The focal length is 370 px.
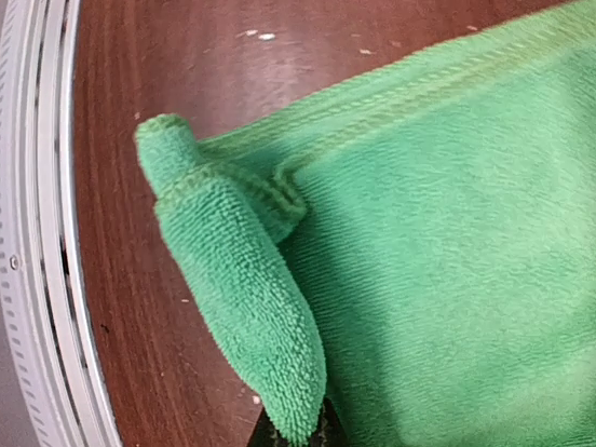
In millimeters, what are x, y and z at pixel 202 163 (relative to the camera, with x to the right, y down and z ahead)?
(-25, -15, 92)

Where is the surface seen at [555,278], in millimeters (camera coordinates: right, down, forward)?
(67, 14, 78)

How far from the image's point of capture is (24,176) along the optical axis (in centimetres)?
19.4

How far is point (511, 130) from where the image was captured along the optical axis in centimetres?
8.1

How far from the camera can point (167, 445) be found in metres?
0.155

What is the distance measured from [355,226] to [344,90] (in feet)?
0.135

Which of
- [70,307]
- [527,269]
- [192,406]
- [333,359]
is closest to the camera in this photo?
[527,269]

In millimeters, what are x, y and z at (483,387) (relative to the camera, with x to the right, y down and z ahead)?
(51, 45, 85)

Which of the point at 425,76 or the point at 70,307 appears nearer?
the point at 425,76

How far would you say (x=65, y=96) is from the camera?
0.575 ft

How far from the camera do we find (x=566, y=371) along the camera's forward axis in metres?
0.075

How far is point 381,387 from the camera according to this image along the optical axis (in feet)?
0.319

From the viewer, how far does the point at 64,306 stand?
7.13 inches

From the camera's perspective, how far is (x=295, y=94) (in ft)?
0.396

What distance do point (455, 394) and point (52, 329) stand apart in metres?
0.223

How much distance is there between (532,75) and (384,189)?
53 mm

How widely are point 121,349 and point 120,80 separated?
134 mm

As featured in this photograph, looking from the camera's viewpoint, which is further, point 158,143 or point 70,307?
point 70,307

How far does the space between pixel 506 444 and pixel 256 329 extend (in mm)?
82

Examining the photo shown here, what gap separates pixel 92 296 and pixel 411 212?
0.163 metres

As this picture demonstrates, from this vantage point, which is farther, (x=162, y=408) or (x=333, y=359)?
(x=162, y=408)

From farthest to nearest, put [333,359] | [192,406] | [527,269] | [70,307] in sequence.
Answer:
1. [70,307]
2. [192,406]
3. [333,359]
4. [527,269]

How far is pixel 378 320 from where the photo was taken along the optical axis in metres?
0.098
